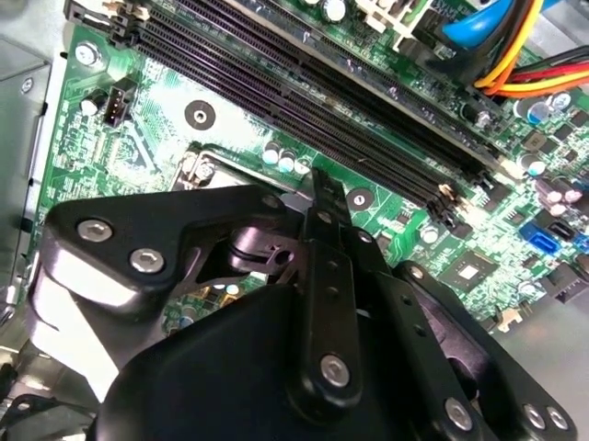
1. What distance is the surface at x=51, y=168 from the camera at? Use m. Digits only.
0.155
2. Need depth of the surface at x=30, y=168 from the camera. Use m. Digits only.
0.162
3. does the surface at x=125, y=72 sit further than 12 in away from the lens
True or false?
false
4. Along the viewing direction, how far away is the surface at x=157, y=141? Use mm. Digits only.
148
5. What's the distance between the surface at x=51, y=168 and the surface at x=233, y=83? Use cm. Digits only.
9.1
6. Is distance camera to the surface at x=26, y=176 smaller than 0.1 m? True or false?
false
